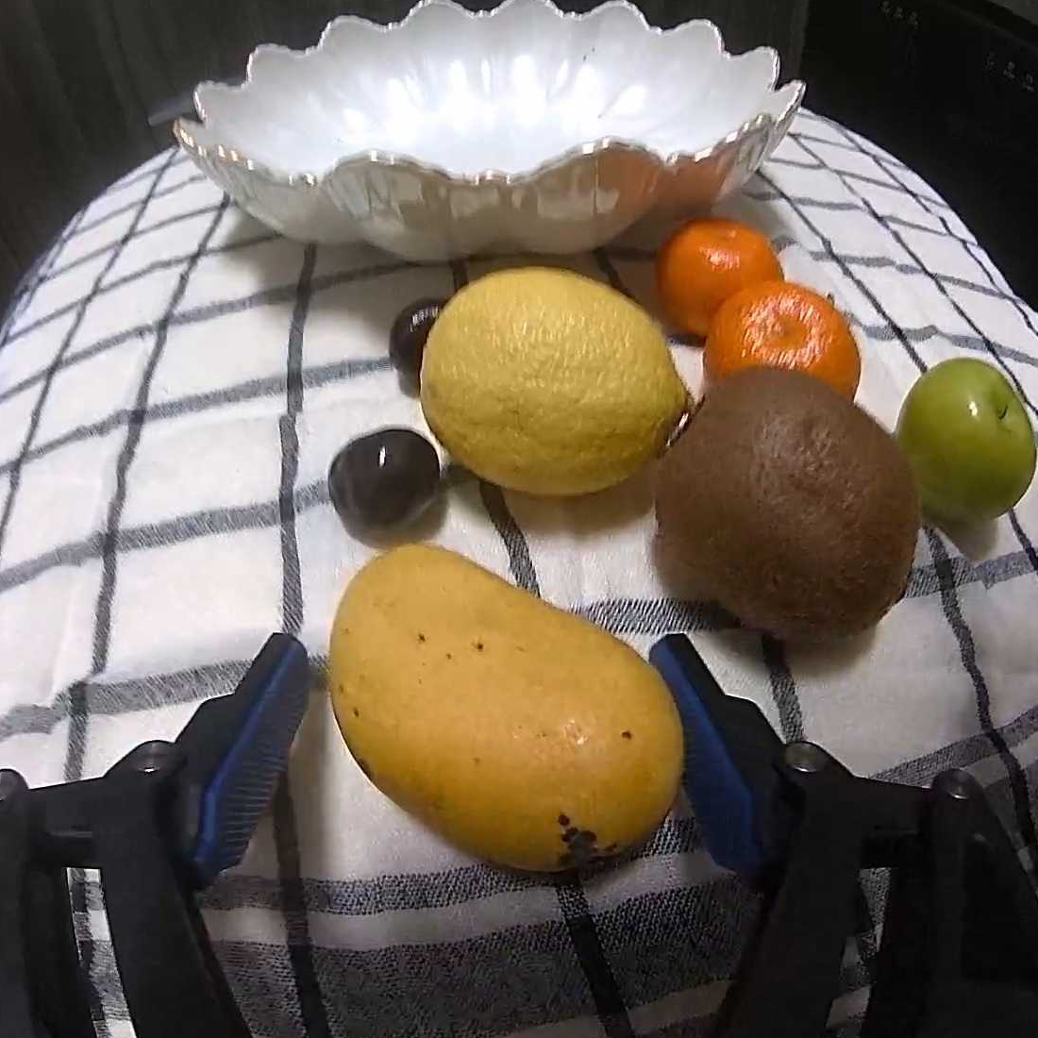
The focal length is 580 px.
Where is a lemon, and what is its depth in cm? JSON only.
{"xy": [549, 379], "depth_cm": 11.6}
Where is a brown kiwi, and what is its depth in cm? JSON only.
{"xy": [785, 494], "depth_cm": 9.7}
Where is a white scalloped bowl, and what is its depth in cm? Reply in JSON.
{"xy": [444, 133], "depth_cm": 28.7}
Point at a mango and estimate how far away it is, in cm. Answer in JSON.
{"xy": [512, 725], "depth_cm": 8.2}
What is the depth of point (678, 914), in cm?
9.0
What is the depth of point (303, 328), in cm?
19.9
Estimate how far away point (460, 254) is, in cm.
18.9
